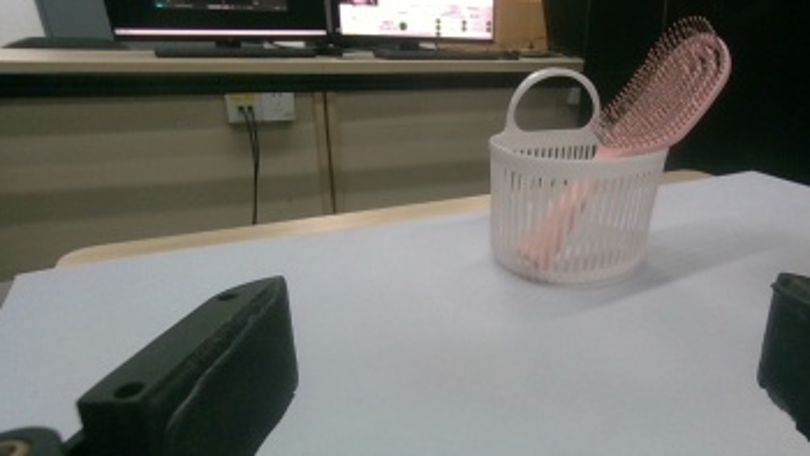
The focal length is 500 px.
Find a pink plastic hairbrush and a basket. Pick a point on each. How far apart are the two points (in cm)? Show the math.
Pink plastic hairbrush: pixel (658, 107), depth ≈ 36.5 cm
Basket: pixel (570, 197), depth ≈ 32.9 cm
Gap across the image ≈ 10.0 cm
Depth gap = 36.5 - 32.9 = 3.6 cm
Total distance = √(gap across the image² + depth gap²) = √(10.0² + 3.6²) = 10.6 cm
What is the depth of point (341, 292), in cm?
34.1
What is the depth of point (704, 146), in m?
1.370
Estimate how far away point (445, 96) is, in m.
1.544
